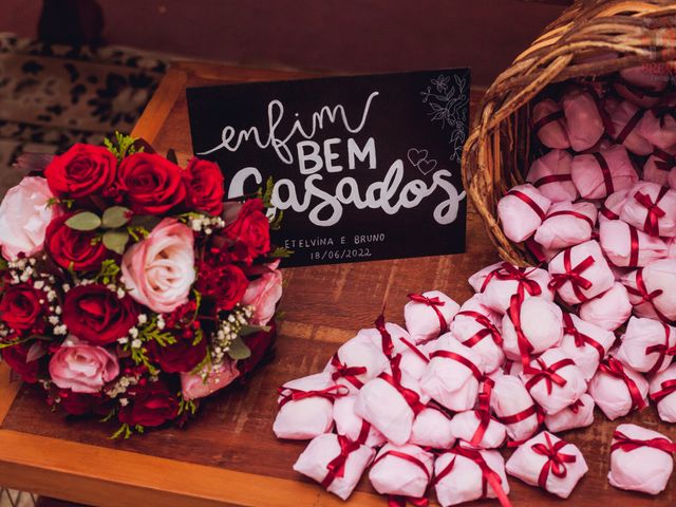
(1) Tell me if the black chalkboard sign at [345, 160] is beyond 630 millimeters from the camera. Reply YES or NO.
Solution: YES
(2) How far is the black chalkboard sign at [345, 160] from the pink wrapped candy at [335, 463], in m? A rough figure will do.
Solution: 0.30 meters
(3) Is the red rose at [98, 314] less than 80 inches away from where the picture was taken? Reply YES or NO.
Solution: YES
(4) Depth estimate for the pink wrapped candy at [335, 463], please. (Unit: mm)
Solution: 1100 millimeters
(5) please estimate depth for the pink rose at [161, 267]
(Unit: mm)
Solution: 1080 millimeters
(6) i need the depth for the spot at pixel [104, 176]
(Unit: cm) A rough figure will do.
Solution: 108 centimeters
